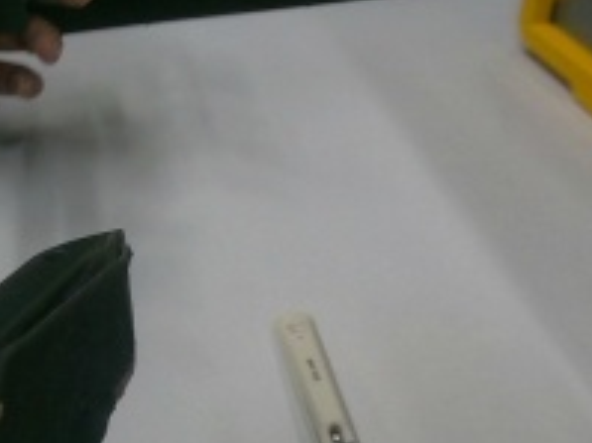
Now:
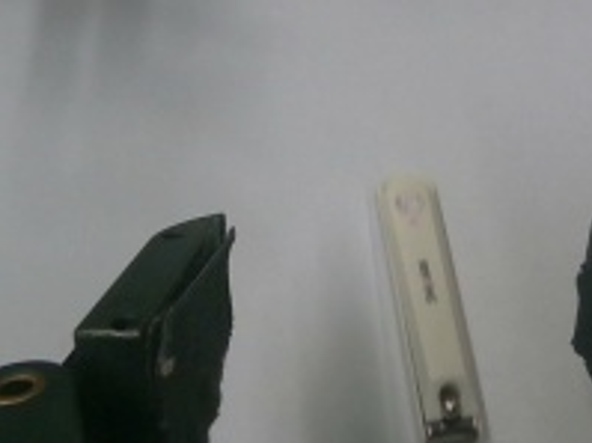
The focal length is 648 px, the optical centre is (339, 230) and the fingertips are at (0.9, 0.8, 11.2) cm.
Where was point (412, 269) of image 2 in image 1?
[302, 364]
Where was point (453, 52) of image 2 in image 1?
[315, 231]
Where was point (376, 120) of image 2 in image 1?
[269, 280]
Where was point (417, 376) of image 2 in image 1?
[313, 423]
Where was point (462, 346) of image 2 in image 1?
[340, 404]
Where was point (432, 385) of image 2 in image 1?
[324, 426]
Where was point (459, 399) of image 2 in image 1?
[342, 434]
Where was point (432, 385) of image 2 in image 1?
[323, 426]
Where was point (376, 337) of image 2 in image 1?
[285, 411]
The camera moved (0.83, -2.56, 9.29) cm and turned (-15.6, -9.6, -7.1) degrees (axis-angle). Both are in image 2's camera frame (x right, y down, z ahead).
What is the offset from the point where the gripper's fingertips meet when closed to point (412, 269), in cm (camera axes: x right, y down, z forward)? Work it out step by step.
Match in image 1: (302, 364)
Lens distortion: small
With the camera's turn undone = (302, 364) rotated by (15.6, 9.6, 7.1) degrees = (406, 187)
Parallax in y = 187 - 269 = -82 px
Pixels from centre = 187 - 230 = -43 px
Depth = (focal length * move down - pixels from centre * move ahead) / parallax = (648 * (-2.56) - (-43) * 9.29) / (-82) = (-1658.88 - (-399.47)) / (-82) = -1259.41 / (-82) = 15.4 cm
Right of the camera = (x - centre x) * depth / focal length = (412 - 339) * 15.4 / 648 = 1.7 cm
Down from the camera = (y - centre y) * depth / focal length = (269 - 230) * 15.4 / 648 = 0.9 cm
From the fingertips = (right, down, depth) - fingertips = (1.7, 0.9, 15.4) - (0.9, 0.8, 11.2) = (0.8, 0.1, 4.2) cm
Between the fingers? no
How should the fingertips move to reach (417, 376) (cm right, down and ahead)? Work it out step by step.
Match in image 1: (313, 423)
Lens distortion: small
With the camera's turn undone = (313, 423) rotated by (15.6, 9.6, 7.1) degrees = (409, 244)
Parallax in y = 244 - 376 = -132 px
Pixels from centre = 244 - 230 = 14 px
Depth = (focal length * move down - pixels from centre * move ahead) / parallax = (648 * (-2.56) - 14 * 9.29) / (-132) = (-1658.88 - 130.06) / (-132) = -1788.94 / (-132) = 13.6 cm
Right of the camera = (x - centre x) * depth / focal length = (417 - 339) * 13.6 / 648 = 1.6 cm
Down from the camera = (y - centre y) * depth / focal length = (376 - 230) * 13.6 / 648 = 3.1 cm
From the fingertips = (right, down, depth) - fingertips = (1.6, 3.1, 13.6) - (0.9, 0.8, 11.2) = (0.7, 2.3, 2.4) cm
Between the fingers? no
